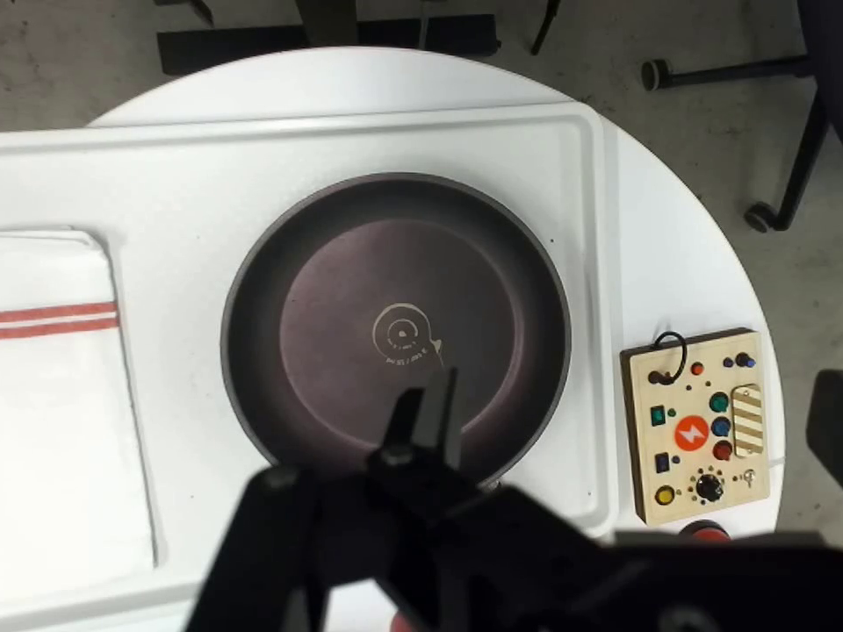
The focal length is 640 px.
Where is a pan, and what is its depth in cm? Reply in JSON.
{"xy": [396, 325], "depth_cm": 61.5}
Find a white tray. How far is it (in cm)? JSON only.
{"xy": [177, 351], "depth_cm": 59.4}
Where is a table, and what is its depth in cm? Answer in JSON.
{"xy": [659, 219], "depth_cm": 65.0}
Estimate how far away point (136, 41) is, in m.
1.130
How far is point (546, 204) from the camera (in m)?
0.631
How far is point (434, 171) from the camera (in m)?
0.604
